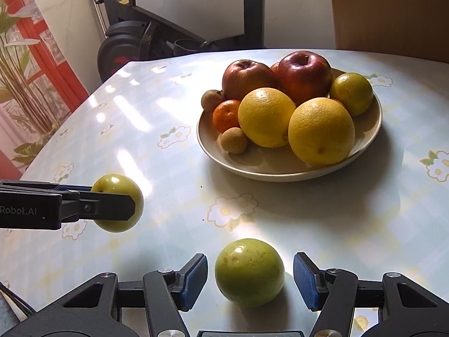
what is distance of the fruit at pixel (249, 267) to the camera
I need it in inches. 4.9 in
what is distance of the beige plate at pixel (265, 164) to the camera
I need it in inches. 9.8 in
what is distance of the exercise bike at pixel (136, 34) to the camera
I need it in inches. 31.3 in
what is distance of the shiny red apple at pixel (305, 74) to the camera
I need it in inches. 9.5 in
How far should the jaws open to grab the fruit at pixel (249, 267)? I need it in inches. 1.4 in
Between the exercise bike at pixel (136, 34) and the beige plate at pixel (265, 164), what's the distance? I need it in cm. 90.7 cm
